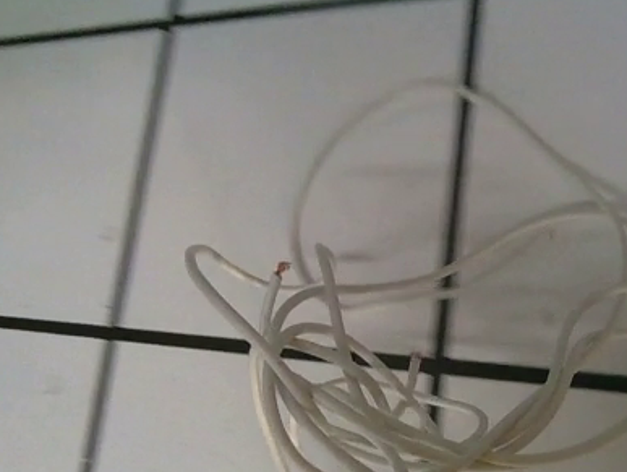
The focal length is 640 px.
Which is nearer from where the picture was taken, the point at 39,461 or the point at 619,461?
the point at 619,461

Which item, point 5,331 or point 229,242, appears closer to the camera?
point 229,242

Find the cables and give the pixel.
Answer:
(441,365)

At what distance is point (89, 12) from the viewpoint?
0.235 m

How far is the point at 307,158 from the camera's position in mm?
180

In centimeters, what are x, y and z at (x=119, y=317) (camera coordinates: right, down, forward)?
(-5.7, 2.4, 19.5)

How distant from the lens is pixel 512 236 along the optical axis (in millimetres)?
148

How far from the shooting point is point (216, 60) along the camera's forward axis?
20.4 centimetres

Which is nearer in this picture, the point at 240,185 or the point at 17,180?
the point at 240,185

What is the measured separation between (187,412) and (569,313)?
0.341 feet

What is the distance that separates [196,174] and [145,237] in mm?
25

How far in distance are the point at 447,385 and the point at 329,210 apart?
5.6cm

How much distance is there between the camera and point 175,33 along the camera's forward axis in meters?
0.215

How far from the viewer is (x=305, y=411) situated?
0.393 feet

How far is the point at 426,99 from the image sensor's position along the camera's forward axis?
16.8 cm

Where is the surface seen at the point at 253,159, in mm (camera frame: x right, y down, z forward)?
(-17, -21, 188)

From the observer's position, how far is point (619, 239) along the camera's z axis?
137mm
